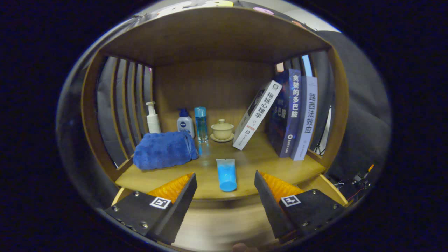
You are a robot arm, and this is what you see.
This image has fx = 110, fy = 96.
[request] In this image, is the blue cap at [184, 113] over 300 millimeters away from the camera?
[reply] yep
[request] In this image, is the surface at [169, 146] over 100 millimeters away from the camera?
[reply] yep
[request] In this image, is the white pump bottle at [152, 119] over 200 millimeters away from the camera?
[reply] yep
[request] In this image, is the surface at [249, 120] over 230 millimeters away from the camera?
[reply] yep
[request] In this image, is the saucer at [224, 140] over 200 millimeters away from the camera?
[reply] yep
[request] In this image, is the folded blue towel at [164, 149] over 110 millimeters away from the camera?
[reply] yep
